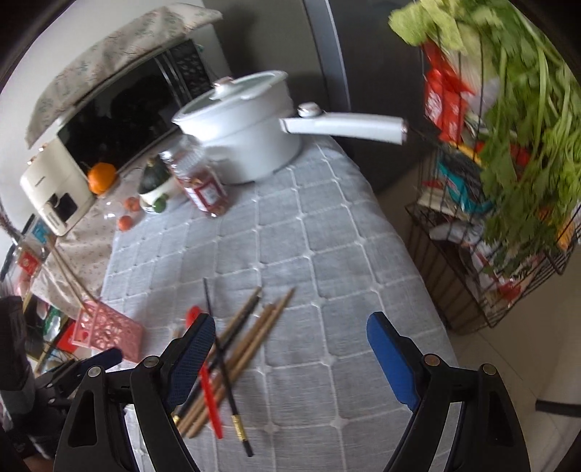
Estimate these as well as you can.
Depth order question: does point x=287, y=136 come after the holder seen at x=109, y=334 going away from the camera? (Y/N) Y.
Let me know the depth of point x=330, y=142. 43.9 cm.
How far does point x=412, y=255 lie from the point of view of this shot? 48.7 cm.
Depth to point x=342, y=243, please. 29.3 cm.
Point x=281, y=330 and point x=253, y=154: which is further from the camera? Point x=253, y=154.
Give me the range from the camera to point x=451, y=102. 17.5 cm.
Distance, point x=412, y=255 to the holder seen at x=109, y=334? 62.0 cm.
